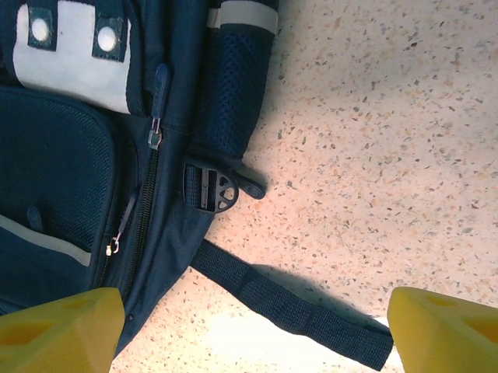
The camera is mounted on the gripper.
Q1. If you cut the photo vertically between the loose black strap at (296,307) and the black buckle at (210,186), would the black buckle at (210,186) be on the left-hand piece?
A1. yes

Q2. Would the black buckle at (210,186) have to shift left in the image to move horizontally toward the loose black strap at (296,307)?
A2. no

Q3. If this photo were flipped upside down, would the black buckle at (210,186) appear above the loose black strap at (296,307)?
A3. no

